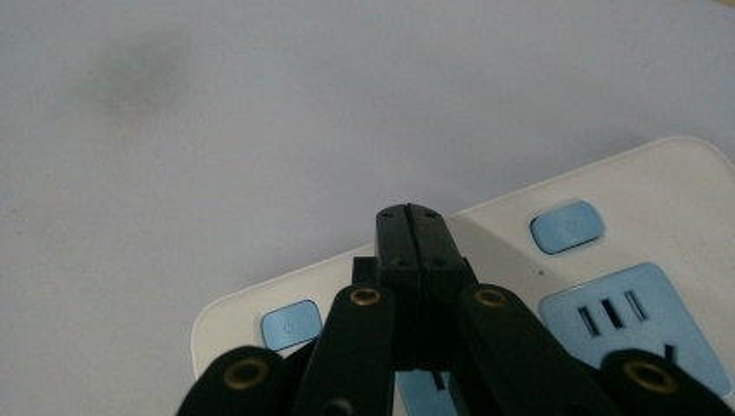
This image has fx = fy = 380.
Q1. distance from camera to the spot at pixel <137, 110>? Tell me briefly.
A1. The range from the camera to the spot at pixel <137, 110> is 0.183 m.

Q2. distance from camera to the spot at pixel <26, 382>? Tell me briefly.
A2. The range from the camera to the spot at pixel <26, 382> is 0.148 m.

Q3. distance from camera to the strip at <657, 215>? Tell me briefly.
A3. The range from the camera to the strip at <657, 215> is 0.104 m.

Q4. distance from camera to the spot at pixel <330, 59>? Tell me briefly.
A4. The range from the camera to the spot at pixel <330, 59> is 0.173 m.

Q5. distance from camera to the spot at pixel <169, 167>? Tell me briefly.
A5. The range from the camera to the spot at pixel <169, 167> is 0.169 m.

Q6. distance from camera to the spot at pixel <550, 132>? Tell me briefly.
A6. The range from the camera to the spot at pixel <550, 132> is 0.145 m.

